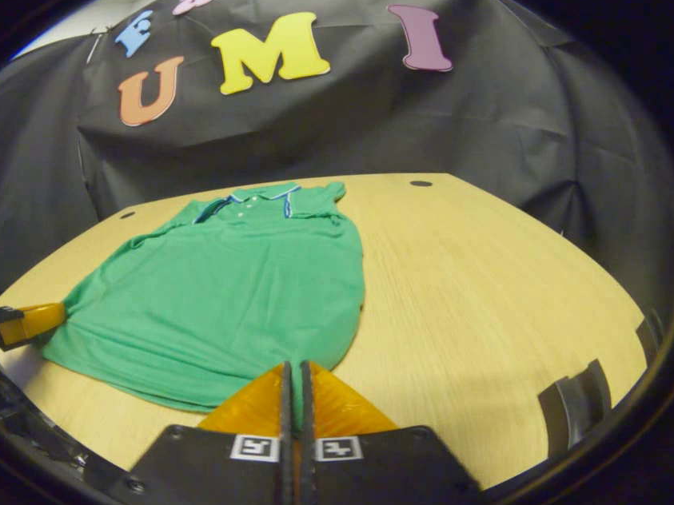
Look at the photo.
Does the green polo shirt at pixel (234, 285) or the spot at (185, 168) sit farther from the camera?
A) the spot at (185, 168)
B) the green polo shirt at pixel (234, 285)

A) the spot at (185, 168)

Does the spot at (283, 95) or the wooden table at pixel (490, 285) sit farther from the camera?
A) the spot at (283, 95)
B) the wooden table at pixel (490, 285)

A) the spot at (283, 95)

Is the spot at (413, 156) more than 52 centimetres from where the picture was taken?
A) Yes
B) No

A) Yes

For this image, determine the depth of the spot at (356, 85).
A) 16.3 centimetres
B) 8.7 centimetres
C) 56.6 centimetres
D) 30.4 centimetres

C) 56.6 centimetres

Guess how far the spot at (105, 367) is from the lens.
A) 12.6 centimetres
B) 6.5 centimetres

A) 12.6 centimetres

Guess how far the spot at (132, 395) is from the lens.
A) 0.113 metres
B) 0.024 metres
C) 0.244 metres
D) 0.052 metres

A) 0.113 metres

